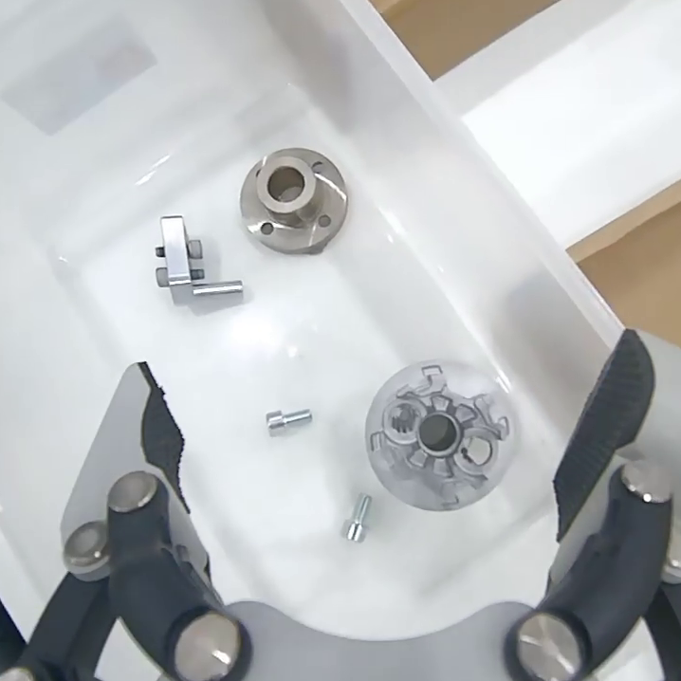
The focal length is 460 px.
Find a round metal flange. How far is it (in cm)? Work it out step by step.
Position in the image: (293, 196)
Opposite edges: (240, 200), (347, 200)
Span in the image = 347 - 240 = 107 px
Physical span ≈ 5.6 cm
Depth = focal length * physical span / span in the image = 460 * 5.6 / 107 = 24.1 cm
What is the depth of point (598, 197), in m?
0.25
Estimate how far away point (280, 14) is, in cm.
21.2
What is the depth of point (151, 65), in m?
0.21
